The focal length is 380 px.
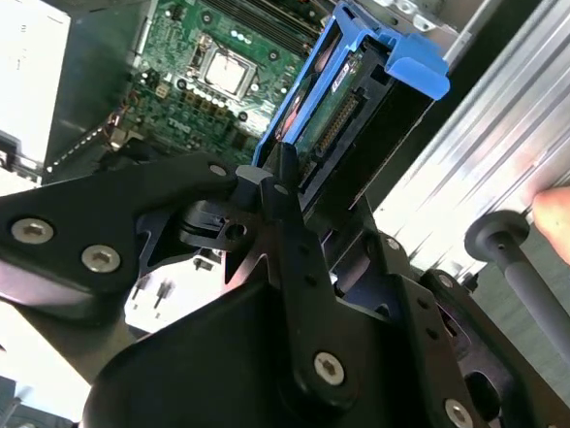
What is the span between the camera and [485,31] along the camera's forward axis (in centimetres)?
22.9

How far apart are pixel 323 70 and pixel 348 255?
7.7 centimetres

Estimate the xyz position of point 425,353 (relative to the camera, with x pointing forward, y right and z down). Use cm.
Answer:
(8.0, 2.9, 2.9)

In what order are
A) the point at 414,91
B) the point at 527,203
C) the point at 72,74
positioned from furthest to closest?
1. the point at 527,203
2. the point at 72,74
3. the point at 414,91

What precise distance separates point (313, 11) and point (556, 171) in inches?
13.58

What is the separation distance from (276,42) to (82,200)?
0.349 m

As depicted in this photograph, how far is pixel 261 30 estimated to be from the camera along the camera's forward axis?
37.7 cm

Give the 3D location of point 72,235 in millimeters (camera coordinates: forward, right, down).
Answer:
(70, -39, 4)

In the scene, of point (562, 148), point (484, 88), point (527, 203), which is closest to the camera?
point (484, 88)

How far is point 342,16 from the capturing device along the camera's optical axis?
16.0 centimetres

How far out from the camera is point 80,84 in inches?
12.57

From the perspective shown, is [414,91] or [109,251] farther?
[414,91]

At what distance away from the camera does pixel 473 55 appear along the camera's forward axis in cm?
23.7

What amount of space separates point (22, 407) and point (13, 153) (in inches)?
108.98

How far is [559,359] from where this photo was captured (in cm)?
193.4

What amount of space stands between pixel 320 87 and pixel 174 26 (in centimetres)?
30.1

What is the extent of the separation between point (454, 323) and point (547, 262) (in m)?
1.732

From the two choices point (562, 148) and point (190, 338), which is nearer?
point (190, 338)

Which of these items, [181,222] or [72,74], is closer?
[181,222]

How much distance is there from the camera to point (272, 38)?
38.0cm

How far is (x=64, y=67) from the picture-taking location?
0.279 meters

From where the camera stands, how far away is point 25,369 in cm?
7.1

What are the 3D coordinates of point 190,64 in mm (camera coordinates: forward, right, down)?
(400, -99, -157)
